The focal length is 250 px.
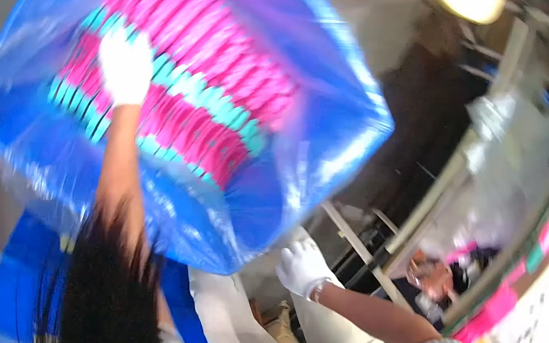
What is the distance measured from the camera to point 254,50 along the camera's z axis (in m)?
0.573

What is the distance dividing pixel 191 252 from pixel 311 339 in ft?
1.119

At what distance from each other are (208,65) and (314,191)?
382mm

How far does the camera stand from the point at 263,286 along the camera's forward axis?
4.384ft

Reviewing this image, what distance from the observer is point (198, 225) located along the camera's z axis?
56.0cm

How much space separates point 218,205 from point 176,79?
323 mm

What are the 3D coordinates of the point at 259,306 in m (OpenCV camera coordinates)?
(-0.093, 0.815, 1.343)

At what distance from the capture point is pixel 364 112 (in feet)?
1.634

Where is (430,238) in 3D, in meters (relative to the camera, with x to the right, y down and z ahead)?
(0.408, 0.171, 0.536)

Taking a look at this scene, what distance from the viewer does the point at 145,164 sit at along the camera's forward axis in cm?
58.4

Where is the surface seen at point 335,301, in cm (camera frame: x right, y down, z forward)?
(11.3, 23.8, 40.1)

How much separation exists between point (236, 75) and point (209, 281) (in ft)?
1.625

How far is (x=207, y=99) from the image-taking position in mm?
593

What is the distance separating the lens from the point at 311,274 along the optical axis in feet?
1.581

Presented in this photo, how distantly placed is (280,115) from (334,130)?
173 mm

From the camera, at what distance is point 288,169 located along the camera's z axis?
20.99 inches

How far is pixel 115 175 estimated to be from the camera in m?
0.261

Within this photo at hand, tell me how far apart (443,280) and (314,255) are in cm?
41.7
